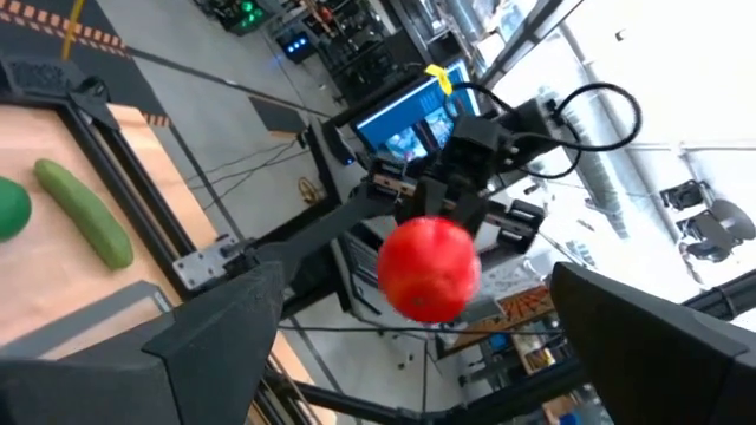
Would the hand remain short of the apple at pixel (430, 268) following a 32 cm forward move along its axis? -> No.
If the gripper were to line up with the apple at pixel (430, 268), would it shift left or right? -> Right.
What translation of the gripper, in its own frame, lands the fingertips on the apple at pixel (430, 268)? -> Right: 2.4 cm, down: 7.0 cm, forward: 14.3 cm.
